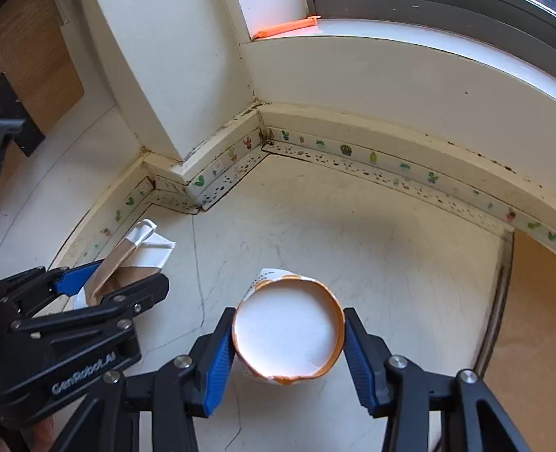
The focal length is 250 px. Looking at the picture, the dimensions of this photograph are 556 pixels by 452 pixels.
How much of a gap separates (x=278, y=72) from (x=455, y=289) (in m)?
0.224

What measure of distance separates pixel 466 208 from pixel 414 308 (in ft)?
0.318

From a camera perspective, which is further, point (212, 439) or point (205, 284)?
point (205, 284)

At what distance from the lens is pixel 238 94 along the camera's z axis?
0.221 meters

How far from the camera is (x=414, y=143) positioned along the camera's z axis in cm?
16.3

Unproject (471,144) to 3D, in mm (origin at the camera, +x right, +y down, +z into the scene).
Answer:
(140, -64, 136)

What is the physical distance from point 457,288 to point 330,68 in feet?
0.606

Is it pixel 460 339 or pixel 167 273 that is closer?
pixel 460 339

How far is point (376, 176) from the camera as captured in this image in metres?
0.198

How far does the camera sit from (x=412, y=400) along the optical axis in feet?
0.167

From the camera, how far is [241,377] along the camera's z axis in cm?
13.1

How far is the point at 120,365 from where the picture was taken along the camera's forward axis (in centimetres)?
8.0

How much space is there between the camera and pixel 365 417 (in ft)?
0.330

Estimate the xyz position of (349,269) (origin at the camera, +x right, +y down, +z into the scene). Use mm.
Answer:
(47, 28, 157)

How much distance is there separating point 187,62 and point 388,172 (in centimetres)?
19.3

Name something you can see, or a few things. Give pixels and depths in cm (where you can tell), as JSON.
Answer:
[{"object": "orange strip", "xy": [289, 28]}, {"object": "brown cup", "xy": [125, 259], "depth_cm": 14.1}, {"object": "cream floor", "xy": [391, 261], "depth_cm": 15.3}]

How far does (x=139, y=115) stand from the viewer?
0.617 feet

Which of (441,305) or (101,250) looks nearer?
(441,305)
